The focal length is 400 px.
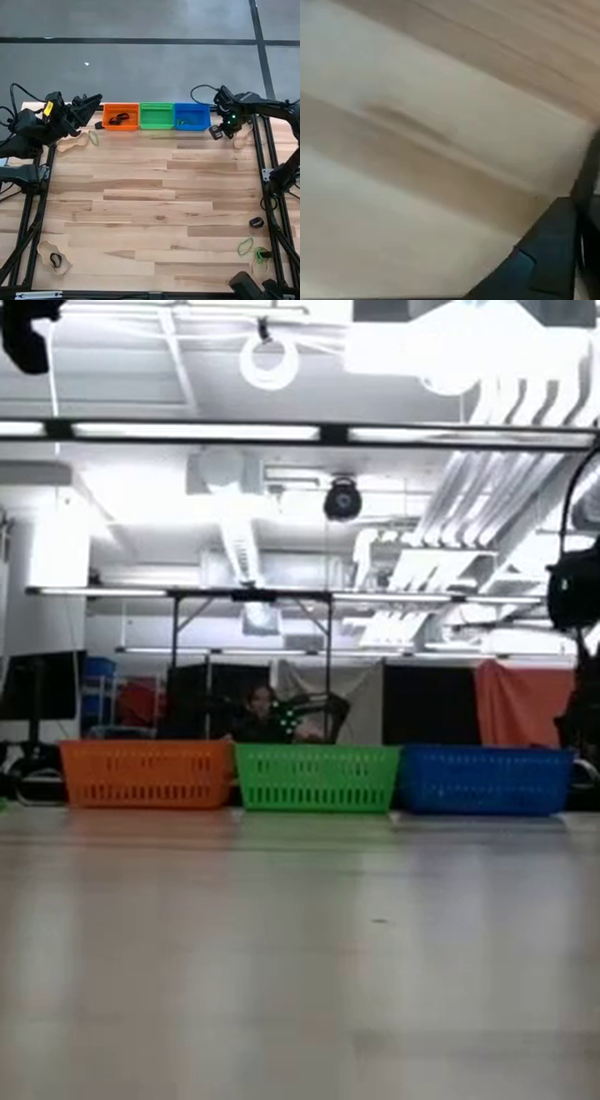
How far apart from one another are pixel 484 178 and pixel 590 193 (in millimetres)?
34

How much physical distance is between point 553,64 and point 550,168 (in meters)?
0.032

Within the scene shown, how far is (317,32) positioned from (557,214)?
0.279ft

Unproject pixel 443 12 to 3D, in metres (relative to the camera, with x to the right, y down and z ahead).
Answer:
(-0.001, -0.039, 0.117)

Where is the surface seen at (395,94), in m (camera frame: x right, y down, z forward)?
(-0.015, -0.017, 0.126)

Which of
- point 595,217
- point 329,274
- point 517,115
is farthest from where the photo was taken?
point 329,274

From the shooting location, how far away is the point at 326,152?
0.134 metres

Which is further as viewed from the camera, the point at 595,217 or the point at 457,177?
the point at 457,177

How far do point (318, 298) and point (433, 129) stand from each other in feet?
0.234

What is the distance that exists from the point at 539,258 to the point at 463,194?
63 millimetres

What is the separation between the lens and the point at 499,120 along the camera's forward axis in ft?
0.404

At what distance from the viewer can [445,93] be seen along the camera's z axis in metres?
0.124

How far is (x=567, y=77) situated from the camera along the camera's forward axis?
0.382ft

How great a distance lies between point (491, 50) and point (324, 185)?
0.221 ft

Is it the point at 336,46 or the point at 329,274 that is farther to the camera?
the point at 329,274

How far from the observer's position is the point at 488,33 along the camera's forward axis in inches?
4.60

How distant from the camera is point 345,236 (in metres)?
0.141

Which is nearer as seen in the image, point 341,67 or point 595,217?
point 595,217

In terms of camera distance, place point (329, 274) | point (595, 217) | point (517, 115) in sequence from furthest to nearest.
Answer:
point (329, 274), point (517, 115), point (595, 217)

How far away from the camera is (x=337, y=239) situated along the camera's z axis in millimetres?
142

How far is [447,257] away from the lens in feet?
0.453

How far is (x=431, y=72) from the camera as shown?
12.3cm

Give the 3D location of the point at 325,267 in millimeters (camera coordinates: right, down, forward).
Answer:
(-39, 39, 145)
